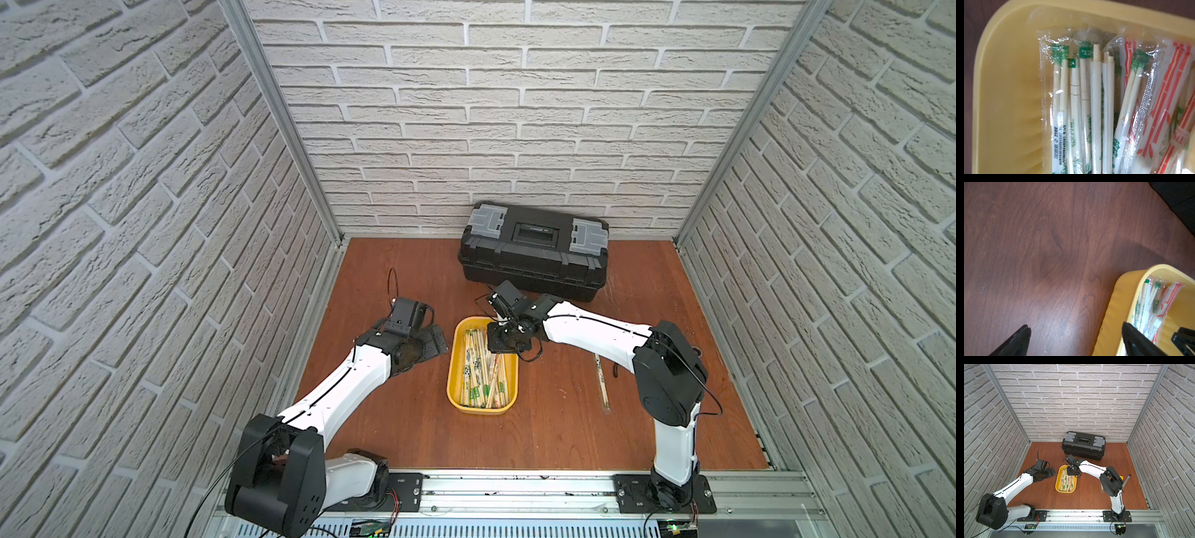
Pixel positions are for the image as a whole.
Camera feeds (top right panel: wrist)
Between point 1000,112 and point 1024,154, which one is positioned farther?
point 1024,154

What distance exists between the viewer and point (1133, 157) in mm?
117

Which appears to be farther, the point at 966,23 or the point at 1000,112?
the point at 966,23

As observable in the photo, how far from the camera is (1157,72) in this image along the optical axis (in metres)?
0.104

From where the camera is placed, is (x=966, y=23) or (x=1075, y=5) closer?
(x=1075, y=5)

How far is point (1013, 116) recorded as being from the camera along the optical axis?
5.77 inches

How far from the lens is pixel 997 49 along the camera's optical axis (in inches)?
4.73

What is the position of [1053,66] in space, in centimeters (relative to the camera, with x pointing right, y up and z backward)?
(-1.6, 1.3, -14.3)

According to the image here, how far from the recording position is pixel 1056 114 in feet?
0.481

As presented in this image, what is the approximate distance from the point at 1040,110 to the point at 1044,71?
0.105ft

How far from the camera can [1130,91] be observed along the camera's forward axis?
114 mm

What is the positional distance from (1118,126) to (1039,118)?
69mm

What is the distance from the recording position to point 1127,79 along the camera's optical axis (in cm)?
11.9

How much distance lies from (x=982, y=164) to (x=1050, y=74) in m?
0.069

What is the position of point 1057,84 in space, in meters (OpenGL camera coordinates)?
(-0.014, 0.001, -0.143)

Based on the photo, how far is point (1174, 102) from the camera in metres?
0.102

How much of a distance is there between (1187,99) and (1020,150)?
0.128 metres

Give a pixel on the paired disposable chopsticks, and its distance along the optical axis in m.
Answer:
[1108,110], 0.124 m
